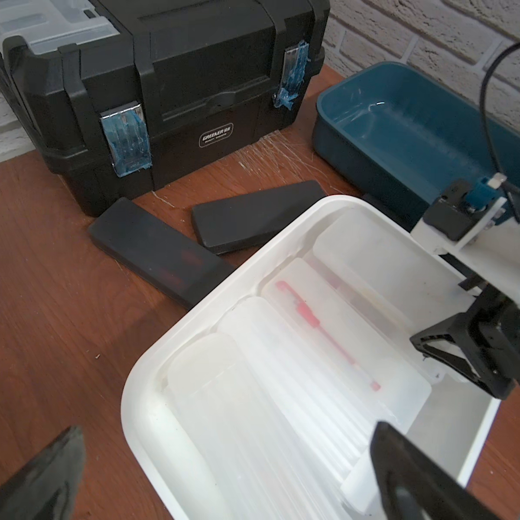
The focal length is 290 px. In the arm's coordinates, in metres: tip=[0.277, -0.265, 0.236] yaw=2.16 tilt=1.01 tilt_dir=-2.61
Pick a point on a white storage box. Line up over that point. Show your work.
White storage box: pixel (136, 387)
Going straight down, the gripper lands at: (211, 446)
Gap right in the image ≈ -0.064 m
Gap up in the image ≈ 0.039 m
Image right, in the arm's axes = (cos(yaw), sin(yaw)) = (cos(2.16), sin(2.16)) = (-0.556, 0.831)
Image up, in the arm's axes = (-sin(yaw), cos(yaw)) = (-0.831, -0.556)
Move = gap right × image right + gap up × image up = -0.064 × (-0.556, 0.831) + 0.039 × (-0.831, -0.556) = (0.003, -0.075) m
New position = tip + move = (0.277, -0.265) + (0.003, -0.075) = (0.280, -0.340) m
Distance to move = √(0.003² + (-0.075)²) = 0.075 m
Lined up to begin with (within 0.02 m)? 0.075 ≥ 0.02, so no
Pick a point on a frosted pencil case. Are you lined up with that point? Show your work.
Frosted pencil case: pixel (374, 261)
Going straight down, the gripper lands at: (211, 446)
Gap right in the image ≈ 0.191 m
Gap up in the image ≈ 0.181 m
Image right, in the arm's axes = (cos(yaw), sin(yaw)) = (cos(2.16), sin(2.16)) = (-0.556, 0.831)
Image up, in the arm's axes = (-sin(yaw), cos(yaw)) = (-0.831, -0.556)
Move = gap right × image right + gap up × image up = 0.191 × (-0.556, 0.831) + 0.181 × (-0.831, -0.556) = (-0.257, 0.058) m
New position = tip + move = (0.277, -0.265) + (-0.257, 0.058) = (0.020, -0.207) m
Distance to move = √((-0.257)² + 0.058²) = 0.263 m
Lined up (within 0.02 m)? 0.263 ≥ 0.02, so no
